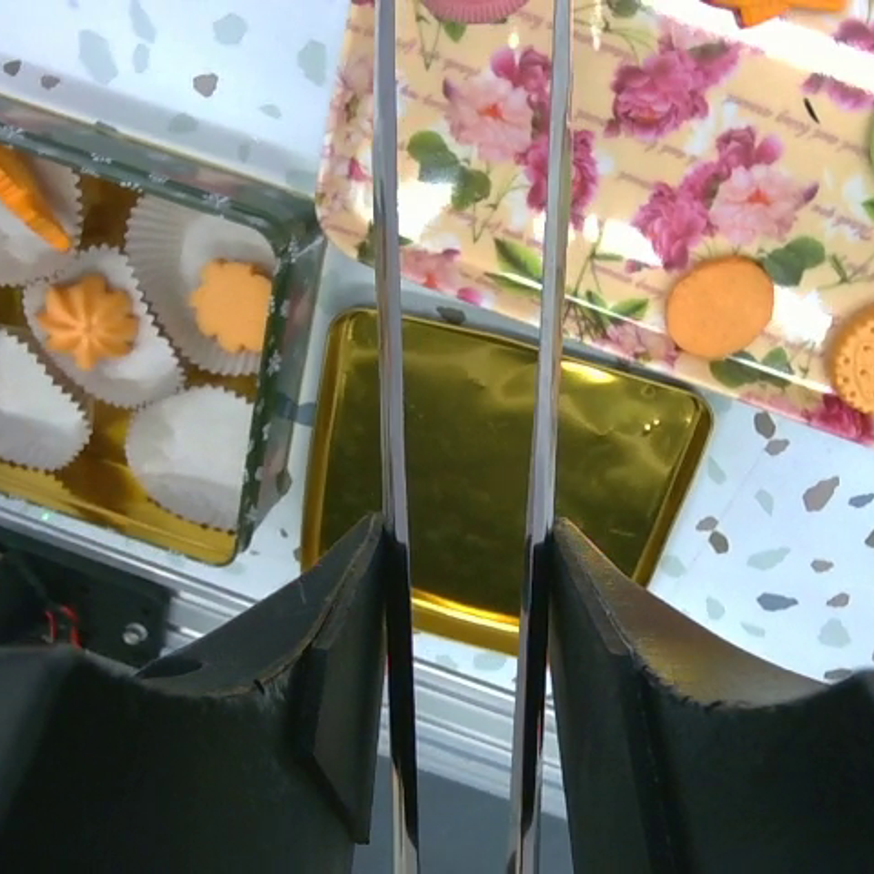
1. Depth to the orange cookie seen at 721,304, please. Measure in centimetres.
28.6
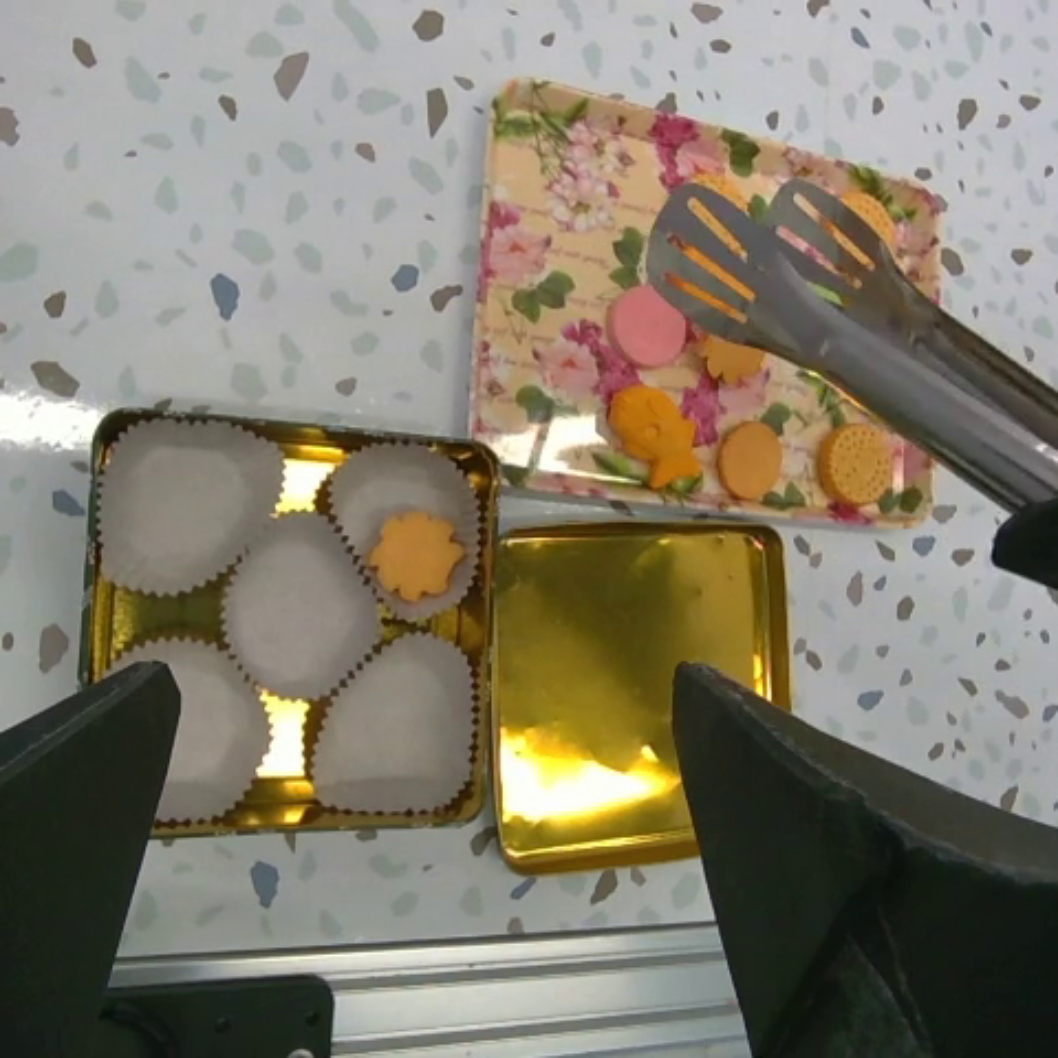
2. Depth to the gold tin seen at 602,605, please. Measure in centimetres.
45.5
